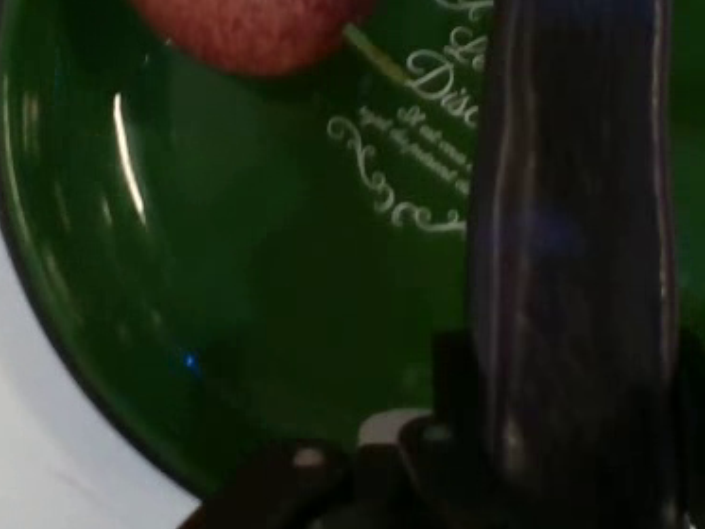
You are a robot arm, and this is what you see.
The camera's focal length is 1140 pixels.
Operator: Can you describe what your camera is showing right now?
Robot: A shiny green plate with white decorative writing holds a reddish, rounded fruit-like item at the top, while a long, dark, glossy object covers much of the right side.
Operator: Can you tell how far the green plate at pixel [133, 291] is from the camera?
Robot: about 302 mm
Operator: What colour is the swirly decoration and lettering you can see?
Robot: The swirly decoration and lettering are white.
Operator: Which is the far one, pixel [596, 201] or pixel [312, 384]?
Robot: pixel [312, 384]
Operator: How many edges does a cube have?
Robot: A cube has twelve edges.
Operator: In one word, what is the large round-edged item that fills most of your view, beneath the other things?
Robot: Plate
